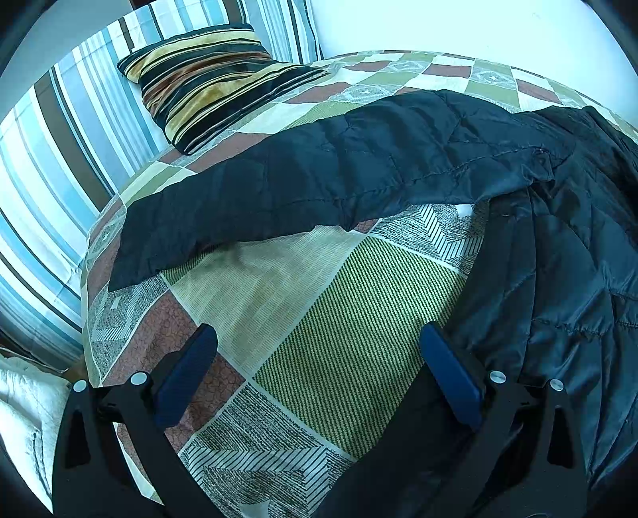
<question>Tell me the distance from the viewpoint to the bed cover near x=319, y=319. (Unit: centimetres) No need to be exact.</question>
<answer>about 12 cm</answer>
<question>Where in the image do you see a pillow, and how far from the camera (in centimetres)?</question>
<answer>x=207, y=80, 37 cm</answer>
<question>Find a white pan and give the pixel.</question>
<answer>I'd need a view that shows the white pan, and this one doesn't.</answer>
